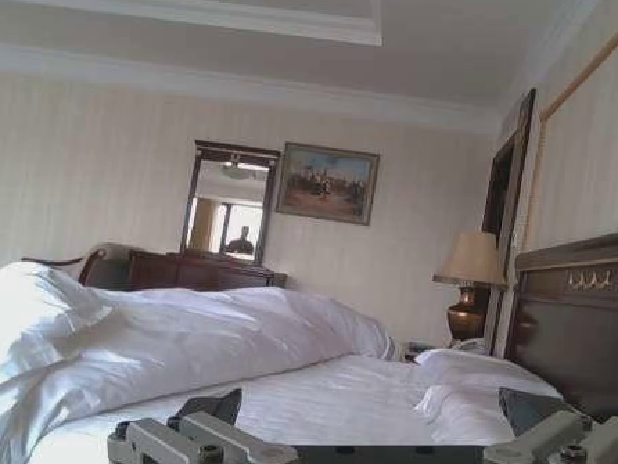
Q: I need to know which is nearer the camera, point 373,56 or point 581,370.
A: Point 581,370
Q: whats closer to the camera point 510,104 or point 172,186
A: Point 510,104
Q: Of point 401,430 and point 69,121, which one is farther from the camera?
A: Point 69,121
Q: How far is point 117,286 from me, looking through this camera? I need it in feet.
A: 14.4 feet
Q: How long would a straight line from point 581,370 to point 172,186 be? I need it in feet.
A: 12.6 feet
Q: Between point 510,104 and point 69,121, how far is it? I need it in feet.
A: 12.2 feet
